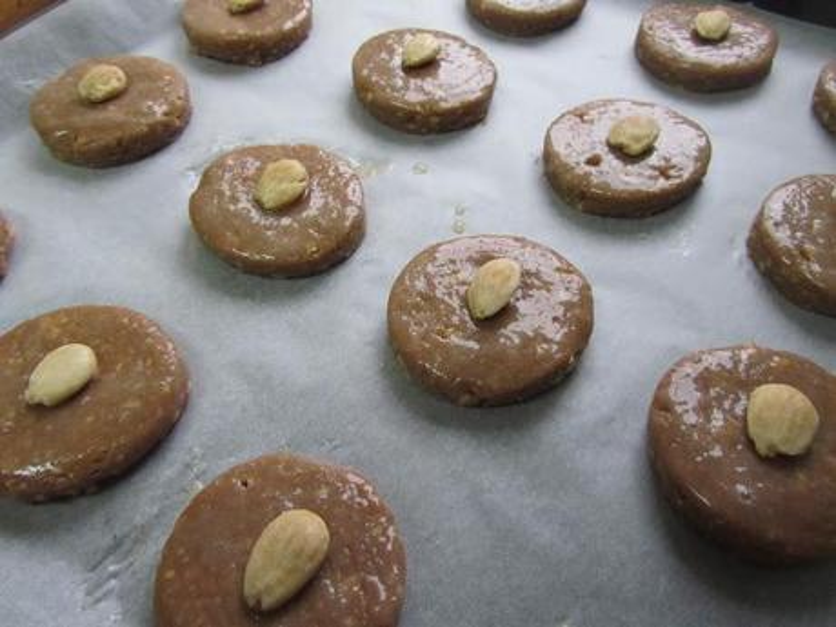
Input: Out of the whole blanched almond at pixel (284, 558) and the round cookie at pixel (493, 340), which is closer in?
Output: The whole blanched almond.
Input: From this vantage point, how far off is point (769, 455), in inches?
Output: 10.5 in.
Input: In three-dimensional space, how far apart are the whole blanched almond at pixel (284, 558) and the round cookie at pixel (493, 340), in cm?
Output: 7.5 cm.
